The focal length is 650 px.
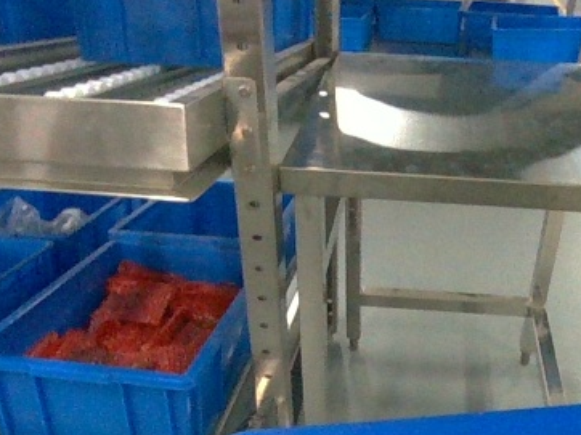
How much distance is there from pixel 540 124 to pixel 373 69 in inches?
15.75

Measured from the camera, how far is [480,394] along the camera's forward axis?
61.41 inches

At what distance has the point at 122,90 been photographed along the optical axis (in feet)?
3.394

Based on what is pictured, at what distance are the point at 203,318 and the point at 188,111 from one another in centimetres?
64.7

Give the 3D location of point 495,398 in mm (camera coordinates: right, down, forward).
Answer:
(511, 453, 1540)

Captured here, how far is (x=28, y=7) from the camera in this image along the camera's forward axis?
4.298 ft

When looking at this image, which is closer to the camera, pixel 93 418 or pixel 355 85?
pixel 93 418

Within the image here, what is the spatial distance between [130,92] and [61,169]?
1.102 feet

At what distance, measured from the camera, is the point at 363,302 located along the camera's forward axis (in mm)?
1657

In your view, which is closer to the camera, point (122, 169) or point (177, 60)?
point (122, 169)

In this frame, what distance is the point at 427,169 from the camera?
0.859 meters

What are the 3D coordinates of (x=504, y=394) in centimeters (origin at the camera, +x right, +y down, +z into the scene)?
(53.9, 44.4, 155.2)

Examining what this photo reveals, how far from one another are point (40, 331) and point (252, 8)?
692 millimetres

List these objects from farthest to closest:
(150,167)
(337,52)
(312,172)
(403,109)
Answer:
(337,52)
(403,109)
(312,172)
(150,167)

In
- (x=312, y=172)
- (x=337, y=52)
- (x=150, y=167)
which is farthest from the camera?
(x=337, y=52)

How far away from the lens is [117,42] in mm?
1201

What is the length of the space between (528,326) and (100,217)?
1094 millimetres

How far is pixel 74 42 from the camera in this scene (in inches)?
54.26

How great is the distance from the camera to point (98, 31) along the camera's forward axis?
3.947ft

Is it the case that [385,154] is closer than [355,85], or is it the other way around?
[385,154]

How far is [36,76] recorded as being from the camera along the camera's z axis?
3.601 ft

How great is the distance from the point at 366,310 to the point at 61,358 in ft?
3.424

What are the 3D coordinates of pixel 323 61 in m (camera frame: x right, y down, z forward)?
(0.070, -0.309, 1.349)
